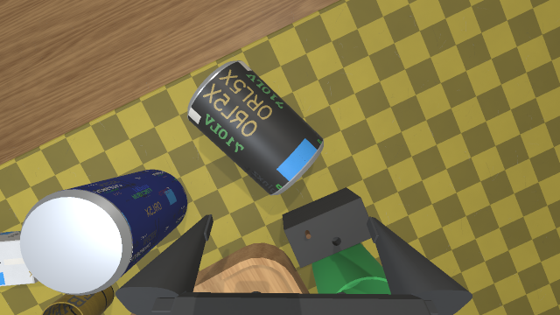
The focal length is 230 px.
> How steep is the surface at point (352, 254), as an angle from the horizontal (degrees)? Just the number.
88
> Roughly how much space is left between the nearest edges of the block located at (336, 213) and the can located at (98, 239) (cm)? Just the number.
10.6
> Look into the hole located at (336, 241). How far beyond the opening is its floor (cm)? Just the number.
1.0
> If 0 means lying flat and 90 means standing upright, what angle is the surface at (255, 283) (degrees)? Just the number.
0
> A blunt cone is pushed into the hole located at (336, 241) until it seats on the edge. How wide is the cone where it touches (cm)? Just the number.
0.9
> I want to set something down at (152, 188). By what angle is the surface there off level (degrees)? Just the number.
90
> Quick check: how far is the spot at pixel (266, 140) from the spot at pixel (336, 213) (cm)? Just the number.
9.8
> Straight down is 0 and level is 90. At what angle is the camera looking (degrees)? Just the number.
5
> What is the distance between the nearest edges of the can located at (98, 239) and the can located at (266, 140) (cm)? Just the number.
6.4
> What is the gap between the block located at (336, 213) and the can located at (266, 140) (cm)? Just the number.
3.3
